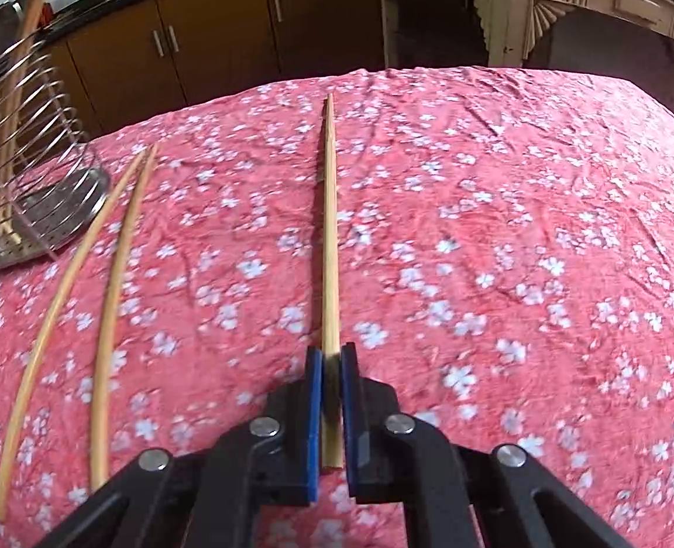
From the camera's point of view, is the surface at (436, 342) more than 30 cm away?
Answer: No
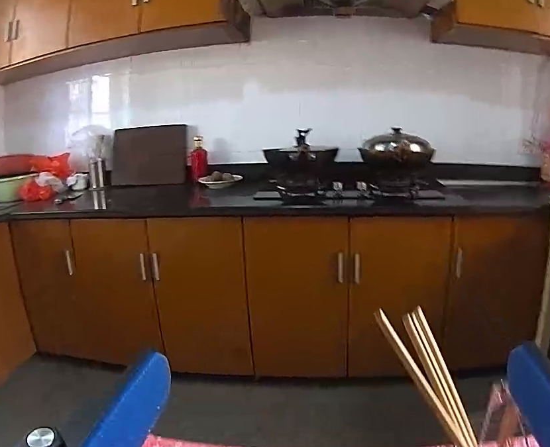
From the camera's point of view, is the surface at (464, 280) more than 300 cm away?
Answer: No
